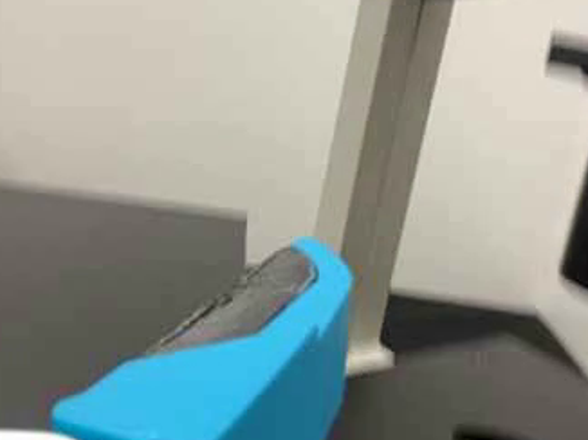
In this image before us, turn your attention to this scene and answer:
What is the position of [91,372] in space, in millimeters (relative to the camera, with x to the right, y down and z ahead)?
(-103, 78, 425)

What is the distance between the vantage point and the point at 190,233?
0.69m

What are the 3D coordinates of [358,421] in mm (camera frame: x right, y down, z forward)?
(27, 83, 342)

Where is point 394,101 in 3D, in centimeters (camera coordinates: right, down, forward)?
(4.8, -5.6, 38.3)

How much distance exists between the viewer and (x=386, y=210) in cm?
40.3

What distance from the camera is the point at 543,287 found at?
1.07 meters

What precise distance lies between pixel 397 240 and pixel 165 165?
0.66 m

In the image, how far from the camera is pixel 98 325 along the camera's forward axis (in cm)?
47.9

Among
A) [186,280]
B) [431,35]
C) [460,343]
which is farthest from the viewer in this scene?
[460,343]

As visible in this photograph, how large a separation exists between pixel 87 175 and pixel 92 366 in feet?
2.10

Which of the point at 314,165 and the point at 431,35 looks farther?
the point at 314,165

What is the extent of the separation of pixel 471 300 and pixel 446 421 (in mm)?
738

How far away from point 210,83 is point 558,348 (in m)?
0.55

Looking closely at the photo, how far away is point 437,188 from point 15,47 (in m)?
0.55

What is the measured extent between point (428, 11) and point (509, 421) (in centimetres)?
19.0

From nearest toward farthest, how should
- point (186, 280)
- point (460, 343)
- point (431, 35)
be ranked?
point (431, 35) < point (186, 280) < point (460, 343)

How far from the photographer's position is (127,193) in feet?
3.42

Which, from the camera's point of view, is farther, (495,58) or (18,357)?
(495,58)

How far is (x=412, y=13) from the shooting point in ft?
1.21

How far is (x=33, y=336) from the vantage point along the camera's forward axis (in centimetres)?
45.2

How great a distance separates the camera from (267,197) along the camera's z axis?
3.415 feet

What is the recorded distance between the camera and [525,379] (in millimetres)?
420

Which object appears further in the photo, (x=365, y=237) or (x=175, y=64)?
(x=175, y=64)
